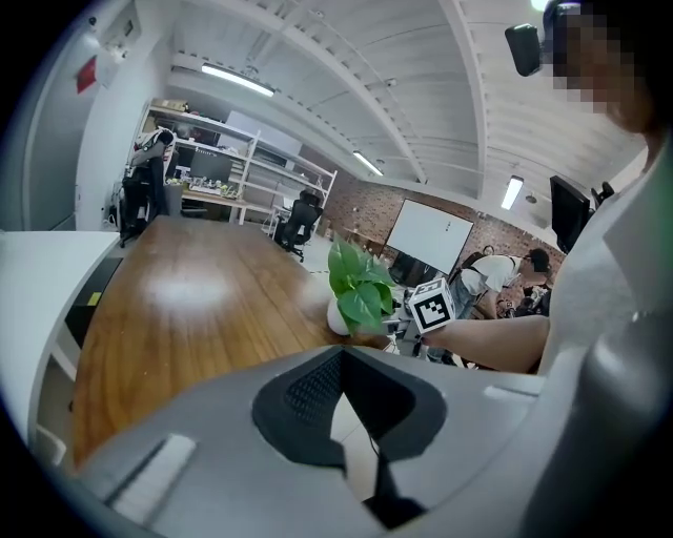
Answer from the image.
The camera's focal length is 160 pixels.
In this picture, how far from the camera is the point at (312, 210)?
About 2.45 m.
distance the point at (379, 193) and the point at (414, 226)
About 2.55 m.
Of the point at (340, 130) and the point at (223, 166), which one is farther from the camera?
The point at (340, 130).
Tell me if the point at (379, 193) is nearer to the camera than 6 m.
Yes.
